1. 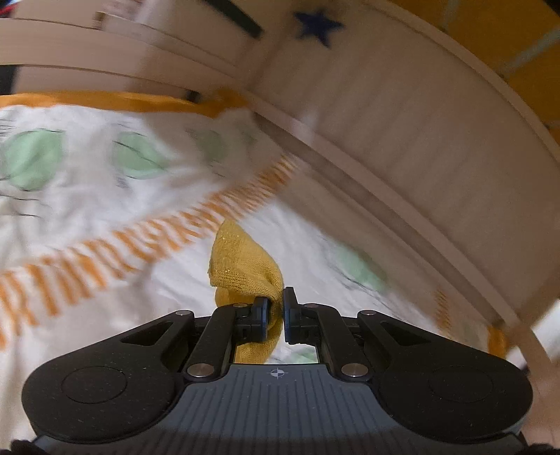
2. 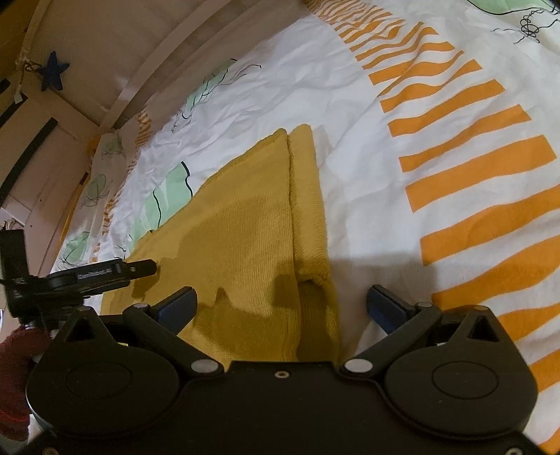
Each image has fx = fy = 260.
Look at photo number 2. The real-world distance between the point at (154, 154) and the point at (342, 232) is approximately 637 mm.
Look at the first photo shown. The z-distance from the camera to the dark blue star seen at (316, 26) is 856 mm.
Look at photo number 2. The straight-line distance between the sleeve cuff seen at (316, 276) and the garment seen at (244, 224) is 75 mm.
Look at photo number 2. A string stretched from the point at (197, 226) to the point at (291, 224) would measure 117 mm.
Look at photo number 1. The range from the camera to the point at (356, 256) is 800 mm.
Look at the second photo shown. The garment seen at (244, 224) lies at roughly 190 mm from the camera.
